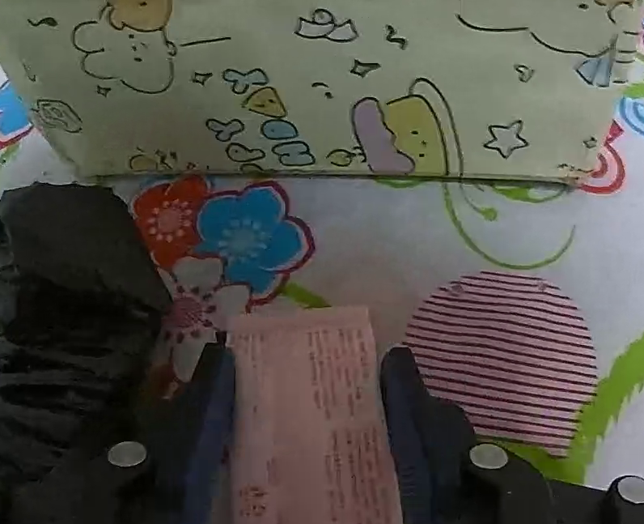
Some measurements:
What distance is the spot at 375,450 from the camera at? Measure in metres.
0.110 metres from the camera.
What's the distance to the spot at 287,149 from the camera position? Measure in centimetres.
Estimated at 15.4 centimetres.
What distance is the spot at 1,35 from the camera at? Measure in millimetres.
That's 114 millimetres.
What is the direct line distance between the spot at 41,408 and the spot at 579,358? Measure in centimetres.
About 14.4 centimetres.
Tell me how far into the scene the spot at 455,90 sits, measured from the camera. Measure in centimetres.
The depth is 12.9 centimetres.
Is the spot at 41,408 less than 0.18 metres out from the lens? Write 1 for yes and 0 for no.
1
